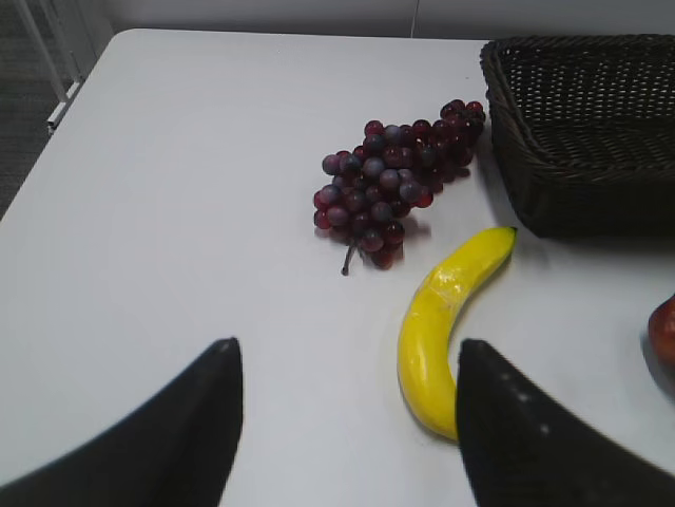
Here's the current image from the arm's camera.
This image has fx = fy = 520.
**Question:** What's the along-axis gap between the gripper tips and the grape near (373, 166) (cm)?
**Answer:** 33.0 centimeters from the fingertips.

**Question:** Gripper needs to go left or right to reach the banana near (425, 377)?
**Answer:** For the banana near (425, 377), it's right.

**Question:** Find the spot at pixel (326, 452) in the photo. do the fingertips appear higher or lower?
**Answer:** The fingertips are higher in the photo.

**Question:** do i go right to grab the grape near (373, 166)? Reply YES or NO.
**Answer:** YES

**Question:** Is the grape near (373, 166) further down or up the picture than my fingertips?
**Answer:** In the picture, the grape near (373, 166) appears further up.

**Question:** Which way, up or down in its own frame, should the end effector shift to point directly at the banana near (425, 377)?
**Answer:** Move the gripper down.

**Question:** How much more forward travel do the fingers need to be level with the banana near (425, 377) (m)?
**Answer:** Still 0.187 meters.

